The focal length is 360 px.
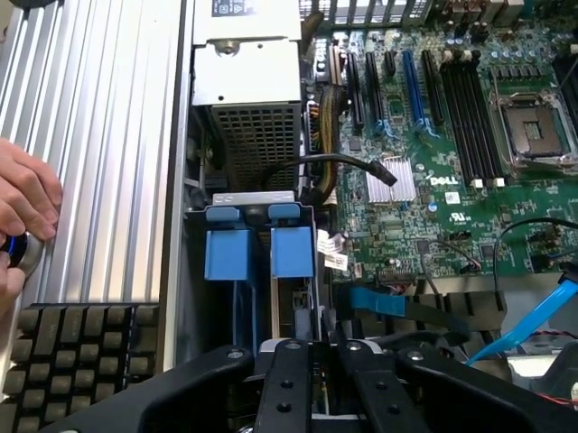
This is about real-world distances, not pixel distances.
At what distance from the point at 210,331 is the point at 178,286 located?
0.184ft

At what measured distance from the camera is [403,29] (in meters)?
0.397

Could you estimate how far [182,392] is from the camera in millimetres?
88

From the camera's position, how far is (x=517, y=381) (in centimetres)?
21.3

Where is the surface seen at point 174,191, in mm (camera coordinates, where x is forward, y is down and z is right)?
(179, -14, -57)

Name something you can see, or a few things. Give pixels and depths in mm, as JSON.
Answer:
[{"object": "disk", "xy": [294, 258], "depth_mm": 180}]

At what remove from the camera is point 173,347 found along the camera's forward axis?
0.156 metres

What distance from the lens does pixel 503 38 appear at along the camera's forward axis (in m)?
0.386

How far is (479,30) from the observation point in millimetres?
383

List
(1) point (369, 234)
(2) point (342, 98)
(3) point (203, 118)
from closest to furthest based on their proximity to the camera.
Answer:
(3) point (203, 118) → (2) point (342, 98) → (1) point (369, 234)

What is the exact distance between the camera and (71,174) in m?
0.372

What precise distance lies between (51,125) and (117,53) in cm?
11.5

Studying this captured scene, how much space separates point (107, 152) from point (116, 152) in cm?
1.1

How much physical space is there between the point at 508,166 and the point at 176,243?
322 millimetres

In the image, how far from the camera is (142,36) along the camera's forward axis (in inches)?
16.84

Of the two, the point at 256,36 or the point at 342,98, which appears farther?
the point at 342,98

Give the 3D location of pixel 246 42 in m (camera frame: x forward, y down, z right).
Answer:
(0.213, -0.107, -0.026)

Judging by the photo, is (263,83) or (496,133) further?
(496,133)
